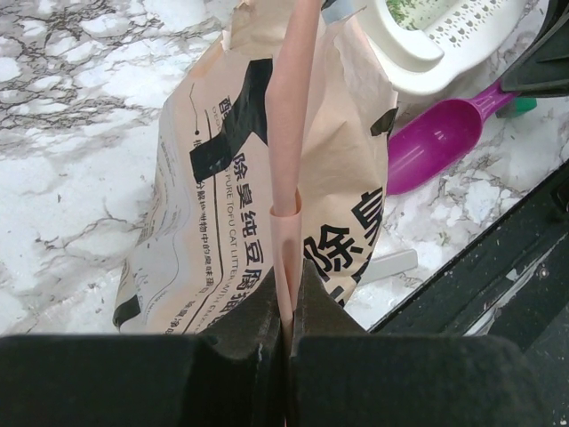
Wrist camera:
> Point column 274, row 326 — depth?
approx. 3.3 in
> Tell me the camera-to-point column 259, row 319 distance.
approx. 3.4 in
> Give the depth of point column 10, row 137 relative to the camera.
approx. 12.7 in
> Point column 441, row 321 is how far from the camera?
approx. 15.0 in
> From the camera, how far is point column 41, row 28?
approx. 13.6 in
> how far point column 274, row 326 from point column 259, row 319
approx. 0.2 in
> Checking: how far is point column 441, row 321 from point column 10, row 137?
approx. 16.6 in
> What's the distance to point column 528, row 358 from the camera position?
approx. 15.5 in
